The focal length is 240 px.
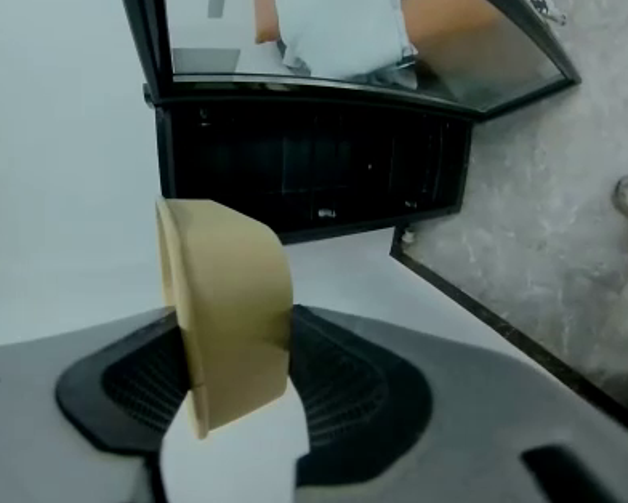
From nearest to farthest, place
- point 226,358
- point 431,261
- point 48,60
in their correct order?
point 226,358
point 48,60
point 431,261

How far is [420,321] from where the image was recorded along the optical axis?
3.087 feet

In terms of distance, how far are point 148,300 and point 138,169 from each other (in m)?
0.53

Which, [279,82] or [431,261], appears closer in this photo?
[279,82]

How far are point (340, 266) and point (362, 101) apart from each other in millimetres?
775

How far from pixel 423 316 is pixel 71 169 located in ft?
4.52

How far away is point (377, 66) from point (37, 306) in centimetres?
144.4

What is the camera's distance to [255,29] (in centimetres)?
56.1

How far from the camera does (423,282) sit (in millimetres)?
1145

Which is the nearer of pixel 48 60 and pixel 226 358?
pixel 226 358

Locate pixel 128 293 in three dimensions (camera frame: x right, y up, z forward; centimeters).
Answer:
(-70.1, -20.6, 78.3)

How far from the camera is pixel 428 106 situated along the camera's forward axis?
2.003 feet

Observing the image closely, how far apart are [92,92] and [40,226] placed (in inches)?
21.00

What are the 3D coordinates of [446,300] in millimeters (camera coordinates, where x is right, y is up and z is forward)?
(560, -218, 1048)

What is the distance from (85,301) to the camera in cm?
70.4

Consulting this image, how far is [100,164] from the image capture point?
1.779 ft

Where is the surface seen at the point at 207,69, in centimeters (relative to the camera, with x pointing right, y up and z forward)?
(-16.7, 30.8, 30.6)

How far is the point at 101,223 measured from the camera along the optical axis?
62.6 centimetres

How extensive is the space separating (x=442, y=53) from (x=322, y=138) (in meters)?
0.47

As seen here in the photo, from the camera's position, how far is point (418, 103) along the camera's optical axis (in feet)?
1.92

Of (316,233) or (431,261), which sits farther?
(431,261)

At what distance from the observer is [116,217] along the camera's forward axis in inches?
25.34

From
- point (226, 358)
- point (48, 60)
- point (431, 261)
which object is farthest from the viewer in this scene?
point (431, 261)
